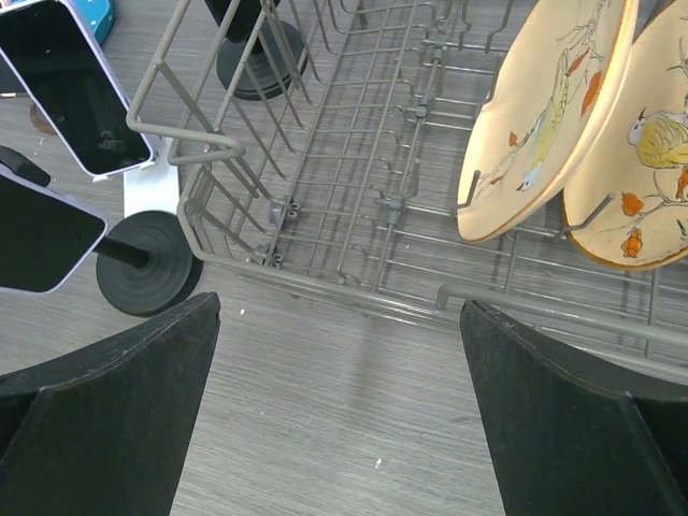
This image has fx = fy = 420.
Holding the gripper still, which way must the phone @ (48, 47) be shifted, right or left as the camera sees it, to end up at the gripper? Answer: right
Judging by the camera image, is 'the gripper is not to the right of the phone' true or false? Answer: false
